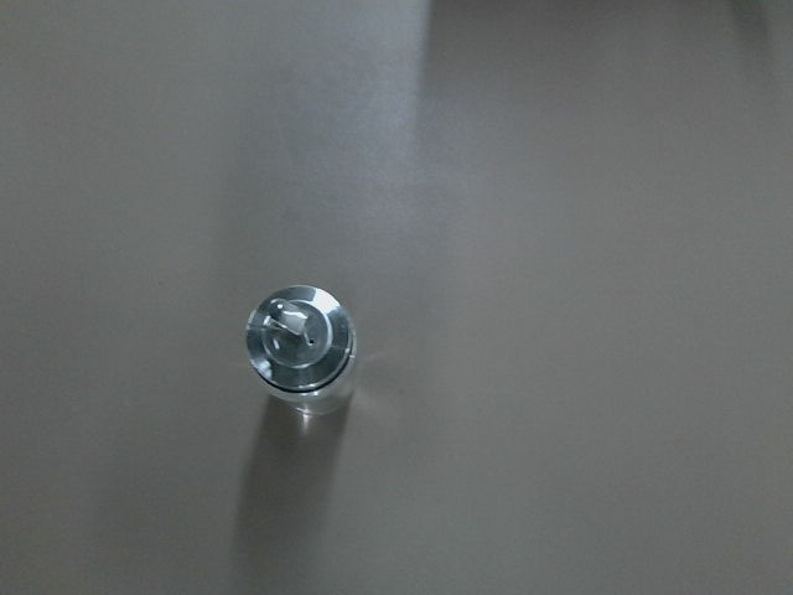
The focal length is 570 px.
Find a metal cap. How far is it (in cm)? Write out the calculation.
Location: (299, 334)
Opposite edges: (262, 377), (337, 302)
Span in pixels = √((337 − 262)² + (377 − 302)²) = 106 px
True span ≈ 5.7 cm
Distance from the camera = focal length × true span ÷ span in pixels = 570 × 5.7 ÷ 106 = 30.7 cm
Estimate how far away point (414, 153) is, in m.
0.481
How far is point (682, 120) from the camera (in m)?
0.510
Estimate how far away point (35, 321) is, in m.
0.424
